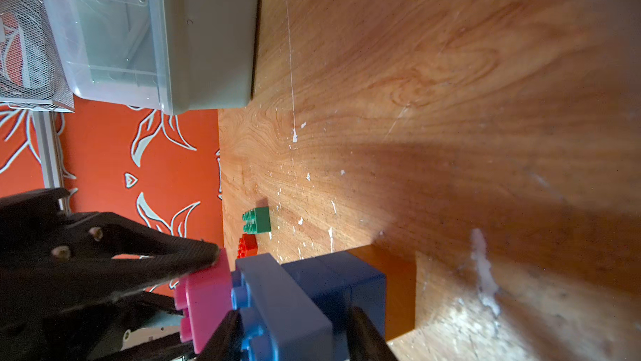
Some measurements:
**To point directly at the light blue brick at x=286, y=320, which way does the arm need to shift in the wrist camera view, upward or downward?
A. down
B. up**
B

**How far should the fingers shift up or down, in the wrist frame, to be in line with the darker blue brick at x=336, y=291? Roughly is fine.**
1 cm up

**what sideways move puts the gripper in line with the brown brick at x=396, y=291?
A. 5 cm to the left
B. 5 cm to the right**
B

